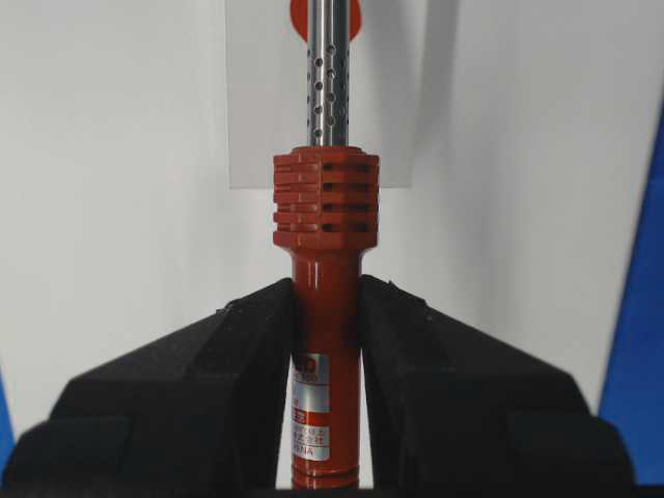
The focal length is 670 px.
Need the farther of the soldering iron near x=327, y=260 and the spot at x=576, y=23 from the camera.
spot at x=576, y=23
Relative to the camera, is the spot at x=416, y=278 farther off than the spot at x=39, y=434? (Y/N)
Y.
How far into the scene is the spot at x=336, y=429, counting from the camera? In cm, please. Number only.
15.3
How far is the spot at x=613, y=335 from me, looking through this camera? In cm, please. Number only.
25.3
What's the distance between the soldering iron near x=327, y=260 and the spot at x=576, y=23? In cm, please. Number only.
11.7
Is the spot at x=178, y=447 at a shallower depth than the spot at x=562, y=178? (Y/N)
Y.
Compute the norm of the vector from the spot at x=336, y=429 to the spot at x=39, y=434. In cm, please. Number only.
8.9
